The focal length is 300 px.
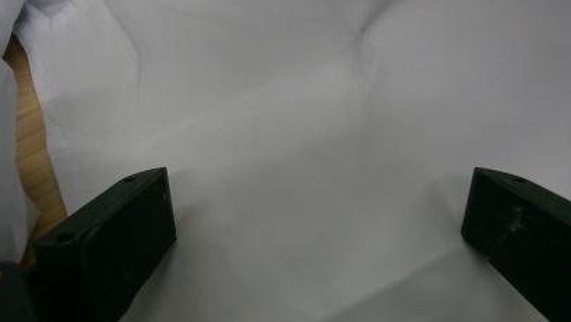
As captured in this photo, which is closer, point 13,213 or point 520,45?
point 13,213

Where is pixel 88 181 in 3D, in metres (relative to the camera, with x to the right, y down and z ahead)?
(-0.067, 0.007, 0.104)

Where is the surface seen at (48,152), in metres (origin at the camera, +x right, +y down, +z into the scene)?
(-0.085, -0.003, 0.108)

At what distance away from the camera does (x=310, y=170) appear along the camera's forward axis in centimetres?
10.5

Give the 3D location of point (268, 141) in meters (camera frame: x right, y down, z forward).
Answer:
(-0.006, -0.007, 0.110)

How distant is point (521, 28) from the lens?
12.9cm

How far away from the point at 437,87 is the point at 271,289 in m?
0.098

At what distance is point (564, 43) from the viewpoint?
0.125m

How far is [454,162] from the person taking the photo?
4.18 inches

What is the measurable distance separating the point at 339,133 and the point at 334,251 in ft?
0.140

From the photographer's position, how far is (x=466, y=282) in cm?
8.9

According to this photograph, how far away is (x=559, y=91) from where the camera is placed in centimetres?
11.7

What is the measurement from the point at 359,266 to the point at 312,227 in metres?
0.018

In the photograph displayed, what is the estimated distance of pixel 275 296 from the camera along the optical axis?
88mm

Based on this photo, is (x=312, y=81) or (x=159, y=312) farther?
(x=312, y=81)

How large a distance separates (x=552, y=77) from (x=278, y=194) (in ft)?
0.391

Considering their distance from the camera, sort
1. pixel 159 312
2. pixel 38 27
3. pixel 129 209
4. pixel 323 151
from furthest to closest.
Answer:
pixel 38 27 > pixel 323 151 > pixel 159 312 > pixel 129 209

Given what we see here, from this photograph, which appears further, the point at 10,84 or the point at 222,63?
the point at 222,63

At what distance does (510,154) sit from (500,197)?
48mm

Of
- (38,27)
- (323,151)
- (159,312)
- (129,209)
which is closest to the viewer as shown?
(129,209)

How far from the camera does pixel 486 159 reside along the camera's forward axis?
107mm

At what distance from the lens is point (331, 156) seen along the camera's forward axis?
10.8cm

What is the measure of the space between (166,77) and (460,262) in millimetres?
124
